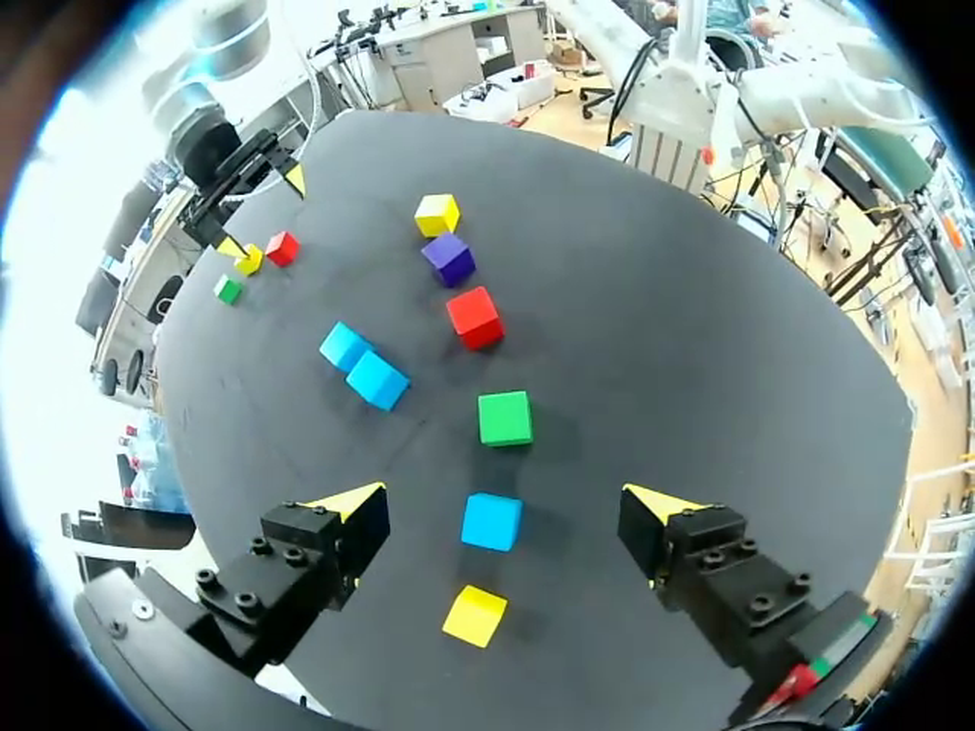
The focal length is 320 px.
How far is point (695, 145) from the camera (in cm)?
38.4
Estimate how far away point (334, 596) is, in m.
0.061
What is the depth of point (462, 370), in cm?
24.1
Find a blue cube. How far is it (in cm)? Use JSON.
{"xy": [491, 523], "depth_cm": 17.5}
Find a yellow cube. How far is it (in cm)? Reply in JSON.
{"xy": [474, 617], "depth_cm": 15.5}
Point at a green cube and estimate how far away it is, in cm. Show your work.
Pixel: (503, 419)
Edges: (502, 393), (507, 446)
Size in the image = sqrt((507 - 502)^2 + (446 - 393)^2) = 53 px
Physical size: about 3.3 cm
Depth = focal length * physical size / size in the image = 320 * 3.3 / 53 = 19.9 cm
